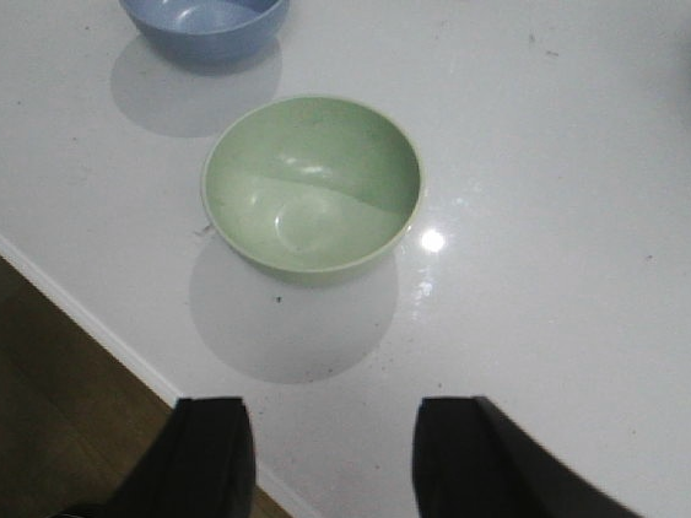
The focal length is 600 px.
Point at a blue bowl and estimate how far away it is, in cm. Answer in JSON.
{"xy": [233, 31], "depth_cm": 42.7}
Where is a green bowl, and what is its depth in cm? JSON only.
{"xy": [313, 177], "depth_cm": 41.5}
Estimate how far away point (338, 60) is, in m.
0.49
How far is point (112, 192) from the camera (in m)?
0.43
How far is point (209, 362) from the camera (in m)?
0.37
